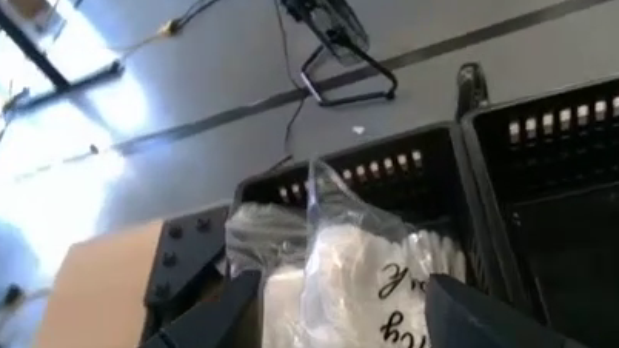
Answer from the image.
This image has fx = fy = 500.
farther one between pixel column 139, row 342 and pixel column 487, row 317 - pixel column 139, row 342
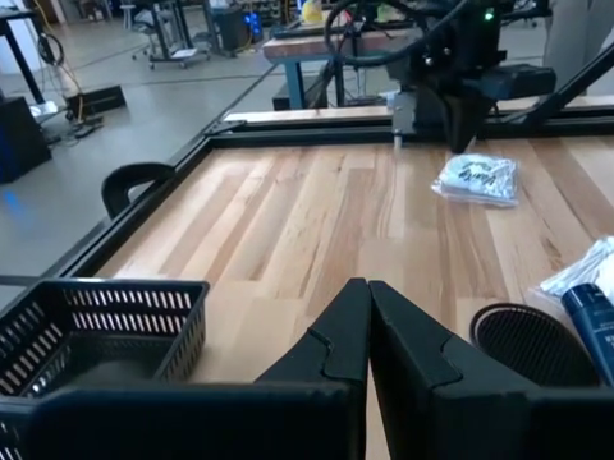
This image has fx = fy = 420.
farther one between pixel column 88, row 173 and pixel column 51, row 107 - pixel column 51, row 107
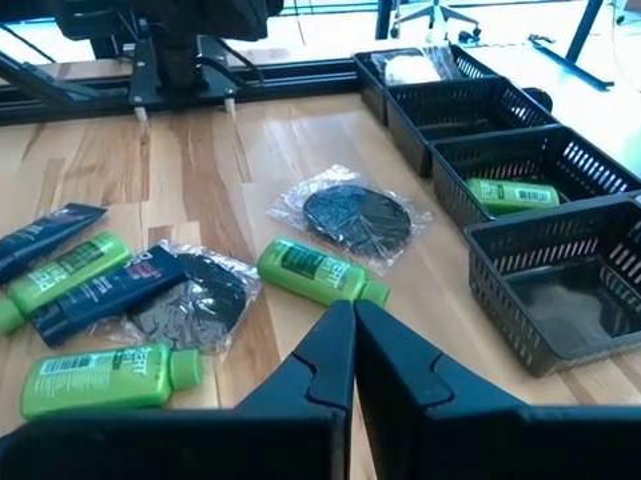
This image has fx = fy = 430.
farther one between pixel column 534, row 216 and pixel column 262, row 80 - pixel column 262, row 80
